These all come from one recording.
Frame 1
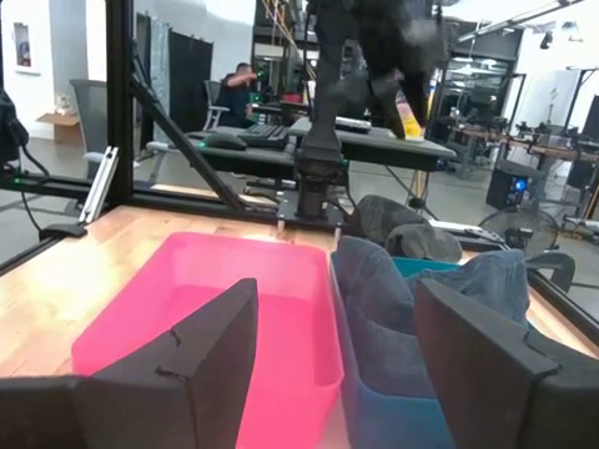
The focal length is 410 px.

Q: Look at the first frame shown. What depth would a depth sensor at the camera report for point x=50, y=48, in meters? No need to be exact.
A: 3.8 m
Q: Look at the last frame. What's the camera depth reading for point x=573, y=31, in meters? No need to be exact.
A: 4.3 m
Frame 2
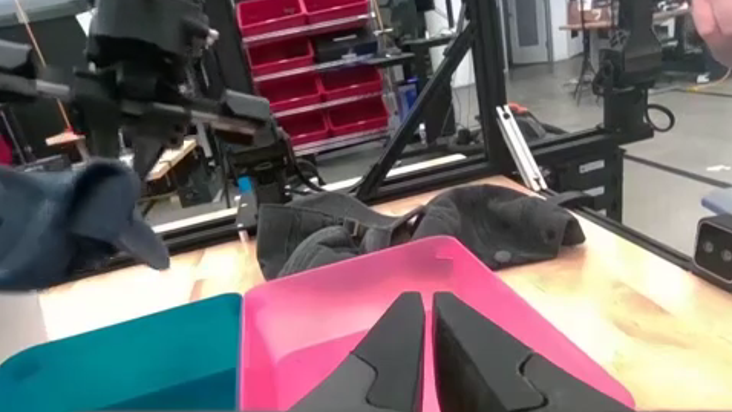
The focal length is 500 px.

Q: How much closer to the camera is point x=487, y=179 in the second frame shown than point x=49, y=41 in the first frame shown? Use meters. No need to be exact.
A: 3.0 m
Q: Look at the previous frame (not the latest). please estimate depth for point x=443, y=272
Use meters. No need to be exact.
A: 0.4 m
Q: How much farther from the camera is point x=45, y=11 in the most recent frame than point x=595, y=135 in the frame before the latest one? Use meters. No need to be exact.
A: 0.8 m
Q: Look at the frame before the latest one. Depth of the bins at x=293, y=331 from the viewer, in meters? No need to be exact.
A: 0.4 m
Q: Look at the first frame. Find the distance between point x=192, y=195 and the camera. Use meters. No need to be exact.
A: 0.8 m
